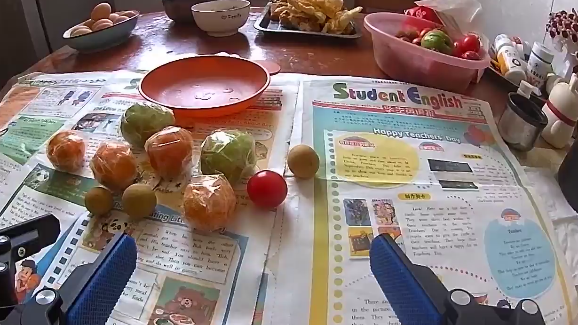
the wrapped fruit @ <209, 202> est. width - 3.6 centimeters.
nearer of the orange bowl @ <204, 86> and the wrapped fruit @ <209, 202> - The wrapped fruit.
